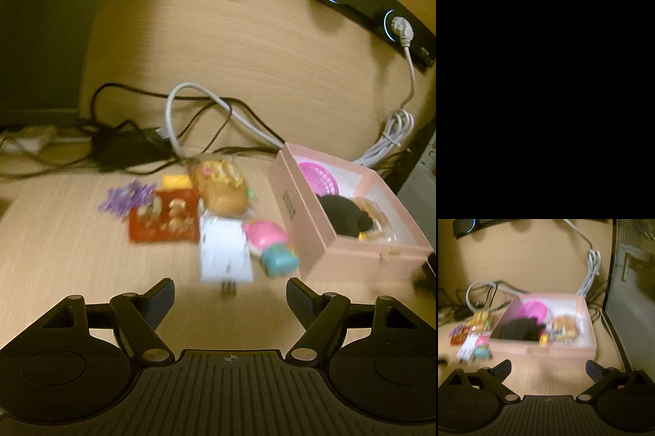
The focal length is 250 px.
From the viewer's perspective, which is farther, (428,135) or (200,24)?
(428,135)

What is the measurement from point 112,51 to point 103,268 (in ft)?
0.938

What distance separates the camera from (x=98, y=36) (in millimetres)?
252

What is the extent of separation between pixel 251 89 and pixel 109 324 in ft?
1.158

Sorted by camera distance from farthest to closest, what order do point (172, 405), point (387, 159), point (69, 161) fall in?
point (387, 159) → point (69, 161) → point (172, 405)

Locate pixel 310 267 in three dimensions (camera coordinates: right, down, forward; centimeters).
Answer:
(9.3, 5.0, 24.1)

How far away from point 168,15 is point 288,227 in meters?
0.323

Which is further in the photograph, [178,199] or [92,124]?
[92,124]

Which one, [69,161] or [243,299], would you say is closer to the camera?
[243,299]

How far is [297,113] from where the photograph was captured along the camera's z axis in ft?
1.209

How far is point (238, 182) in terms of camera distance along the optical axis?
284 mm

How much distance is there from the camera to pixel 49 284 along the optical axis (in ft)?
0.583

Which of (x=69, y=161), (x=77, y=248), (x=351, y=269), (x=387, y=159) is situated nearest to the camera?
(x=77, y=248)

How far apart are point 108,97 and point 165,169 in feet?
0.474

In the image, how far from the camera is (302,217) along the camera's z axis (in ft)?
0.879

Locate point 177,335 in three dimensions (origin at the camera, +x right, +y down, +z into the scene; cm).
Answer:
(-3.2, 9.1, 18.0)

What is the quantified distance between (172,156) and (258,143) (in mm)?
149

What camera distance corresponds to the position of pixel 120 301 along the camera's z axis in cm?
9.4

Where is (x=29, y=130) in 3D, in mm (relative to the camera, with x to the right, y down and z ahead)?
(-286, -134, 287)

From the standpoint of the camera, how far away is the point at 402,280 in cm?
28.8

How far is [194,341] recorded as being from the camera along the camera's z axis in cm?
18.0

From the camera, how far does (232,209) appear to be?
0.885 feet

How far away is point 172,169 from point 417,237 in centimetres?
35.9
